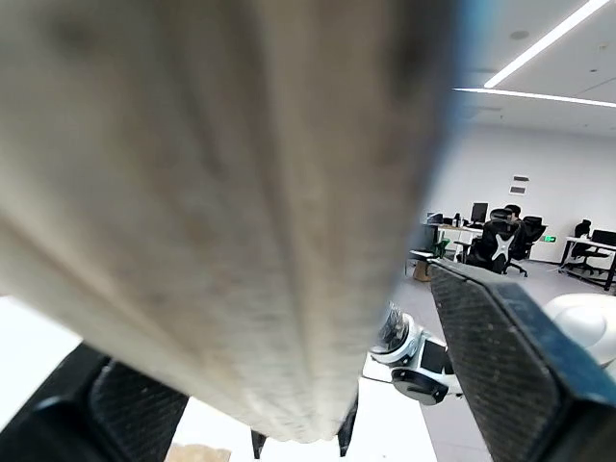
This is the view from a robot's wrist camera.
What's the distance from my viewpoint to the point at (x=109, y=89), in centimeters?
6.1 cm.
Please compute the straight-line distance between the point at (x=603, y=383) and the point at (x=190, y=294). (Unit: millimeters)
67 mm.
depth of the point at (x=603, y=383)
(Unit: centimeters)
4.6 cm.
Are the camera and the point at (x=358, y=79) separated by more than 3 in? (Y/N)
N.
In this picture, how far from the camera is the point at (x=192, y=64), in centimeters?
4.3 cm.
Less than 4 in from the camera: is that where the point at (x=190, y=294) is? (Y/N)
Y.
